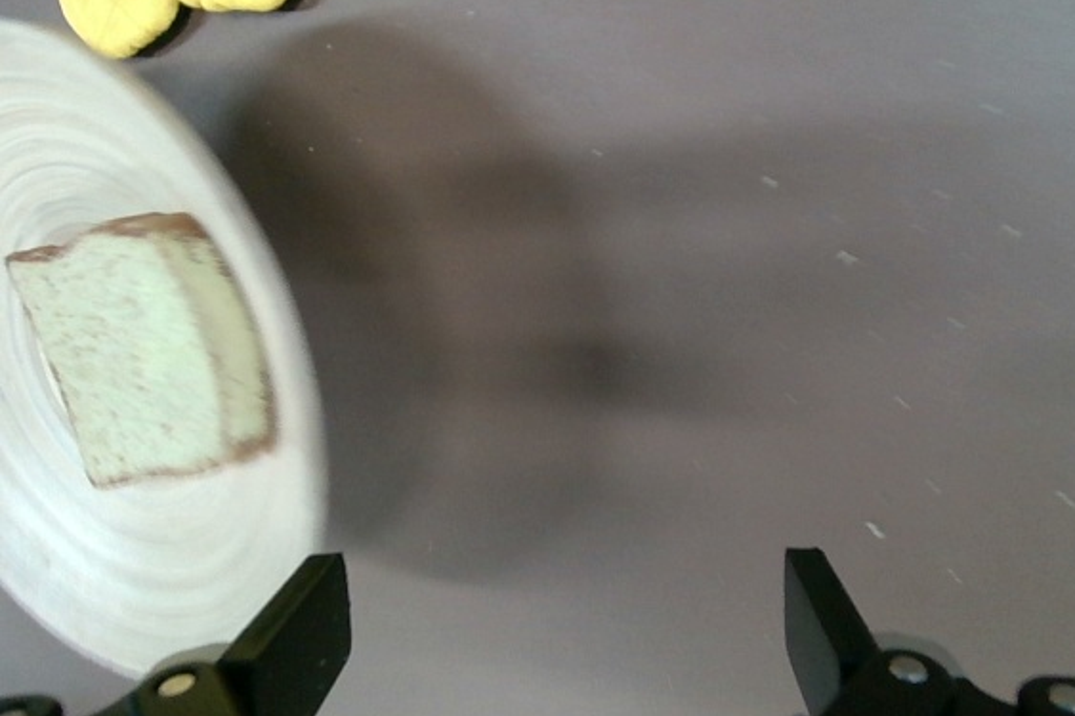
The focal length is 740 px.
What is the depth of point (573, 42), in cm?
31.4
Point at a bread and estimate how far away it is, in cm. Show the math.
Location: (144, 352)
Edges: (103, 224), (201, 473)
Apparent span = √((201 - 103)² + (473 - 224)²) = 268 px
True span ≈ 11.4 cm
Distance = focal length · true span / apparent span = 740 · 11.4 / 268 = 31.5 cm
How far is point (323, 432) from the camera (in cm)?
43.3
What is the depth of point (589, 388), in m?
0.355
